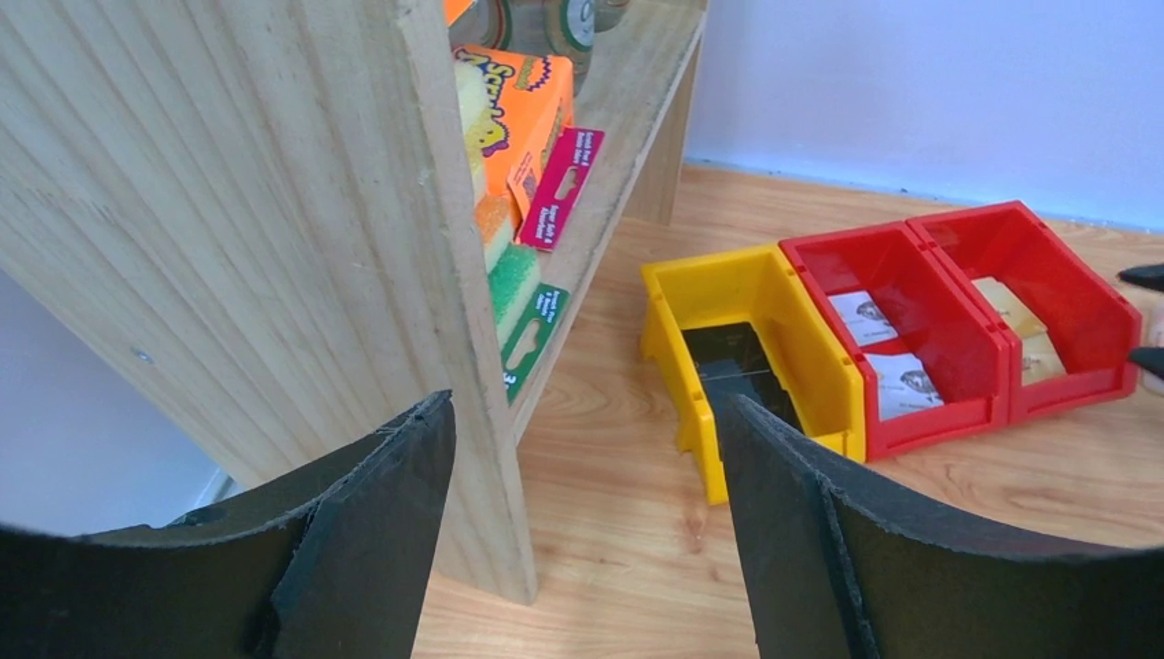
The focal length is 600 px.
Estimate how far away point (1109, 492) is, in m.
0.441
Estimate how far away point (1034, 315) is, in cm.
51.4
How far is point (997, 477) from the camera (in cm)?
44.6
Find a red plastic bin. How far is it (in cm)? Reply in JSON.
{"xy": [987, 240], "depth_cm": 53.3}
